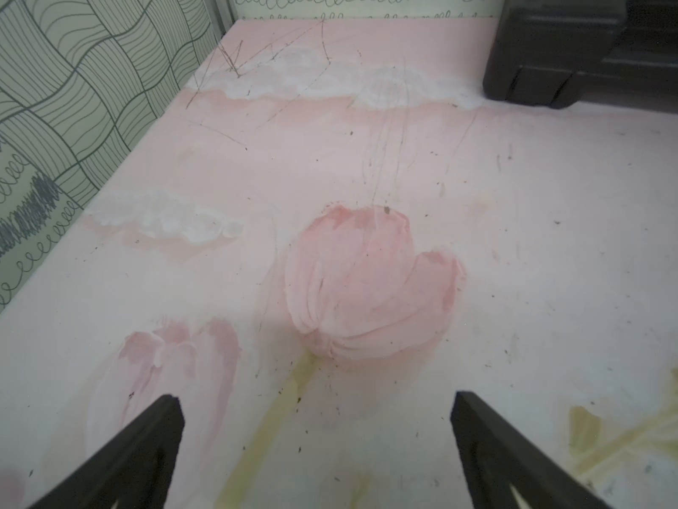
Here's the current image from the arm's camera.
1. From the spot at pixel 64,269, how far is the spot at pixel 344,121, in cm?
About 26.4 centimeters
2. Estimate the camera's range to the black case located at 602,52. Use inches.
About 8.3 inches
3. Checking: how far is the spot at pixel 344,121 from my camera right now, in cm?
About 27.3 centimeters
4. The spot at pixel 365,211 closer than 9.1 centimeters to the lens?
No
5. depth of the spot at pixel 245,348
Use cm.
About 17.2 centimeters
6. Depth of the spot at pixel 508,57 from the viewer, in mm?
About 233 millimeters
